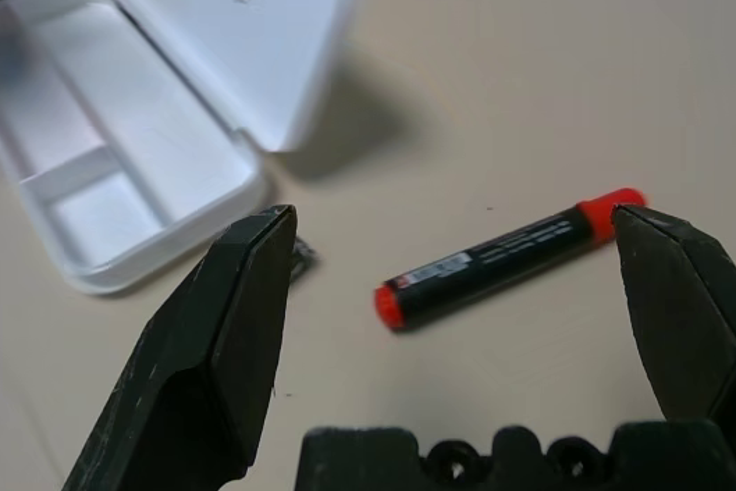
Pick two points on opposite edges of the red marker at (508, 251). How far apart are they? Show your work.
Physical size ≈ 1.9 cm
Edges: (501, 235), (521, 280)
Apparent size = √((521 - 501)² + (280 - 235)²) = 49 px
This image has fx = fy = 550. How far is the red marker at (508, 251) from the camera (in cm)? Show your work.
Distance = focal length × physical size / apparent size = 550 × 1.9 / 49 = 21.3 cm
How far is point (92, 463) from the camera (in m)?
0.06
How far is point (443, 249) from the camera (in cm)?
22.5
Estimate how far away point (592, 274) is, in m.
0.22
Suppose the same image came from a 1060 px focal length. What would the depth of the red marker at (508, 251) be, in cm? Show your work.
Distance = focal length × physical size / apparent size = 1060 × 1.9 / 49 = 41.1 cm
